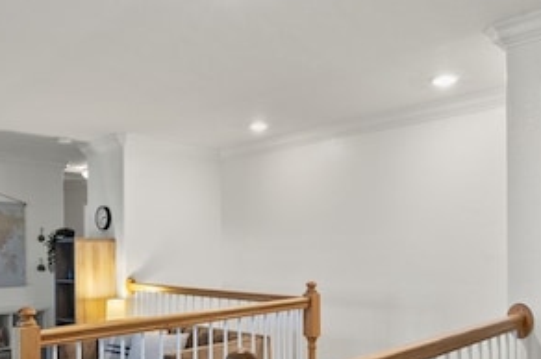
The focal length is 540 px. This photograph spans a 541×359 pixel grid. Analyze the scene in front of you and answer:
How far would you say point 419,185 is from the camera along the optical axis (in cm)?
410

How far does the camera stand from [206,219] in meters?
5.41

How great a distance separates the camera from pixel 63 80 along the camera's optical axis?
131 inches

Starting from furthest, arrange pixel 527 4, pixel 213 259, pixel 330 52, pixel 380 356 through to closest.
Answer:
pixel 213 259 → pixel 330 52 → pixel 527 4 → pixel 380 356

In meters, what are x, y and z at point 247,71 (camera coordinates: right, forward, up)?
(-0.14, 3.27, 0.61)

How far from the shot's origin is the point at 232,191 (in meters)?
5.46

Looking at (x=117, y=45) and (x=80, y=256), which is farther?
(x=80, y=256)

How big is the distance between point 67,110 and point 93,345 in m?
1.77

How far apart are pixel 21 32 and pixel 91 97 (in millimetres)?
1086

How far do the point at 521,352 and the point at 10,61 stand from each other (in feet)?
9.72

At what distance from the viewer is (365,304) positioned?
4262 mm

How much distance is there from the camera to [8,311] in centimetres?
525

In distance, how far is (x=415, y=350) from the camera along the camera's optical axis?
5.32 ft

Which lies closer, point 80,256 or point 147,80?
point 147,80

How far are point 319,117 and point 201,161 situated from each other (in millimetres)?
1579

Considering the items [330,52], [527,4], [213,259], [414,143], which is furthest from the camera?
[213,259]

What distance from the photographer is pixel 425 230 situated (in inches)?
158

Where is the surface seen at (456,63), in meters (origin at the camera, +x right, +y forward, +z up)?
(1.04, 3.22, 0.63)

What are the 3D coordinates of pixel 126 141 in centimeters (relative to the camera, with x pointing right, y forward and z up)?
(-128, 480, 32)

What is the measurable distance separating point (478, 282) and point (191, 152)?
116 inches

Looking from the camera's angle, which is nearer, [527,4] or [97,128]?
[527,4]

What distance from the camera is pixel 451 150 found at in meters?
3.98

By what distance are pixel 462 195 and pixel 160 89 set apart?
220 cm
